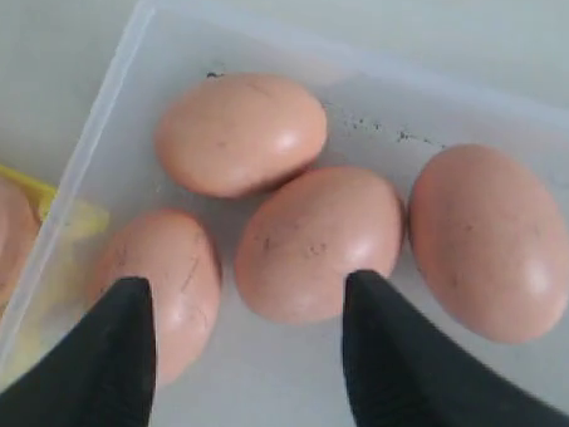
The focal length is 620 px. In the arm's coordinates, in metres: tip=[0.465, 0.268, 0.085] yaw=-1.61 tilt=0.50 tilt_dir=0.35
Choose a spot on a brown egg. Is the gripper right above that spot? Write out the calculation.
Brown egg: at (332, 222)
Going straight down, the gripper lands at: (283, 284)
Error right in the picture: about 0.014 m
Error up in the picture: about 0.019 m
Picture right, in the arm's axes = (cos(yaw), sin(yaw)) = (cos(-1.61), sin(-1.61)) = (-0.039, -0.999)
Picture up, in the arm's axes = (-sin(yaw), cos(yaw)) = (0.999, -0.039)
Move = error right * picture right + error up * picture up = 0.014 * (-0.039, -0.999) + 0.019 * (0.999, -0.039) = (0.018, -0.015) m
Goal = tip + move = (0.465, 0.268) + (0.018, -0.015) = (0.483, 0.253) m
Length of the move = sqrt(0.018^2 + (-0.015)^2) = 0.023 m
Lined up (within 0.02 m)? 0.023 >= 0.02, so no
